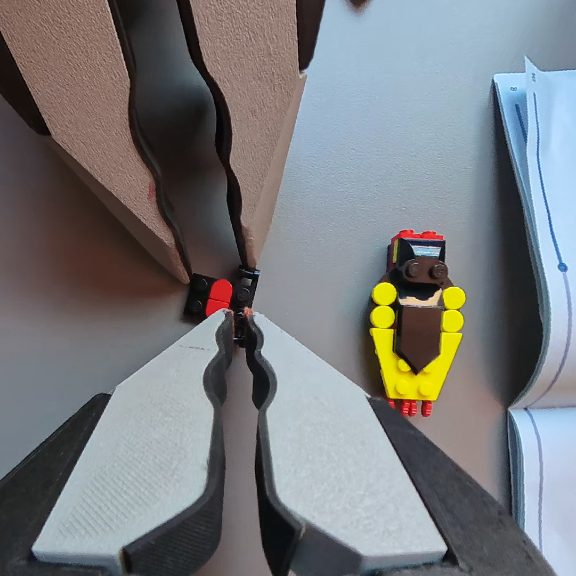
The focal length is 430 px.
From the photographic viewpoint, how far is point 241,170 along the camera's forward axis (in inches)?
5.04

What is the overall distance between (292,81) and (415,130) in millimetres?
75

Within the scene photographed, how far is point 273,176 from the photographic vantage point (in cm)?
13.5

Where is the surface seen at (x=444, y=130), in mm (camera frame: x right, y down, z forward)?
(56, -56, 181)

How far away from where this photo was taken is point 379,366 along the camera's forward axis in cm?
16.5

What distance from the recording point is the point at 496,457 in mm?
165

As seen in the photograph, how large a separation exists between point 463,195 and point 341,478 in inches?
5.33

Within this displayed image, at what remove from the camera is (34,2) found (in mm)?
97

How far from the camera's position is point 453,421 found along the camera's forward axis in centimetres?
16.5

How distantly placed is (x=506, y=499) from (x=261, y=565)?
0.10 meters

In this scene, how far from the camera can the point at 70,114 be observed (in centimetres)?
10.9

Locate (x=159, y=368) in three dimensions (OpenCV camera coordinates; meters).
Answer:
(-0.032, 0.020, 0.100)

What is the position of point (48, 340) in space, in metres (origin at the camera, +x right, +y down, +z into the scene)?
(-0.091, 0.020, 0.151)

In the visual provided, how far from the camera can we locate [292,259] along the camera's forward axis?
167mm

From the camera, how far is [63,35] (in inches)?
4.00
